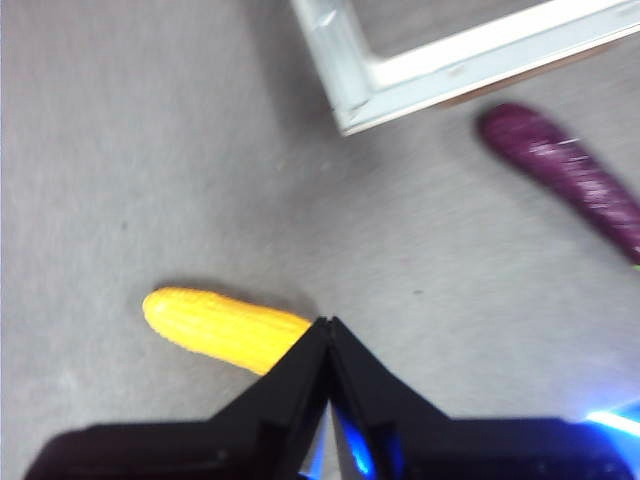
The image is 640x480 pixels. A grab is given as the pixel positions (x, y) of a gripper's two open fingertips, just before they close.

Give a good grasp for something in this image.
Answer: [[212, 367], [237, 282]]

